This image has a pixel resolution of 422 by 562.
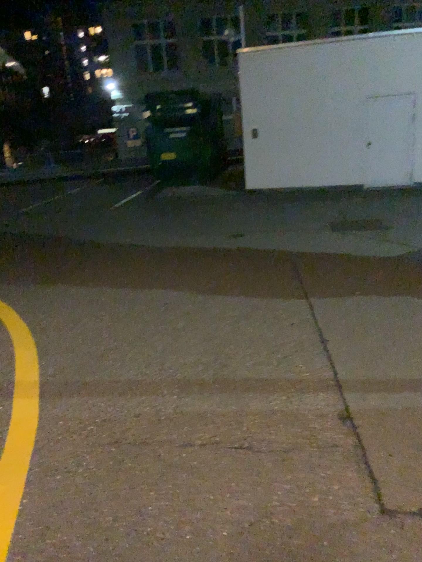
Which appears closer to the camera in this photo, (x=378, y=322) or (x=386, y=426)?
(x=386, y=426)

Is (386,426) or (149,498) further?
(386,426)

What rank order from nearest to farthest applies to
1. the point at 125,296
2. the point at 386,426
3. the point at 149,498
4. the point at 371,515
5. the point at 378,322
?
the point at 371,515 < the point at 149,498 < the point at 386,426 < the point at 378,322 < the point at 125,296

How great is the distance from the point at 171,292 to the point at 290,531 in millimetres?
3262

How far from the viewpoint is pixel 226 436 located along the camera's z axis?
2350 mm

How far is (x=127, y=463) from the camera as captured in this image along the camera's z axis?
2.21 metres

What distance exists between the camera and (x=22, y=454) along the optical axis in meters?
2.36

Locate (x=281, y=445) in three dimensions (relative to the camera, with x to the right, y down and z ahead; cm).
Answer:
(34, 82, 224)

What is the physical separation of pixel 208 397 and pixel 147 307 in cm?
179

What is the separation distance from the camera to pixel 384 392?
2.62 m

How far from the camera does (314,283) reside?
4773 millimetres

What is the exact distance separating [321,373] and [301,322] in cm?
88

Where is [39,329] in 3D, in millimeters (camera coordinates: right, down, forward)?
(-1505, 481, 4109)

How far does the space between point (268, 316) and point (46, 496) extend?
236 cm

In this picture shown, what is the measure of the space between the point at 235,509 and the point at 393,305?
8.69 ft

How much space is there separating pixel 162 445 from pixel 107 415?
1.59 feet

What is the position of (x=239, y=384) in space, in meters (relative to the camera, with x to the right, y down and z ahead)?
(0.18, 0.68, 2.88)

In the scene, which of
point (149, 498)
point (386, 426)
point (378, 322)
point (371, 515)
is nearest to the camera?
point (371, 515)

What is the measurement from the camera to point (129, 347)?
3557mm

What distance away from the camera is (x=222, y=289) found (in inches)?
188

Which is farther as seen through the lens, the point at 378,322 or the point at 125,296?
the point at 125,296

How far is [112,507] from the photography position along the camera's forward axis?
6.38 feet

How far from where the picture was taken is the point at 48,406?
9.23ft
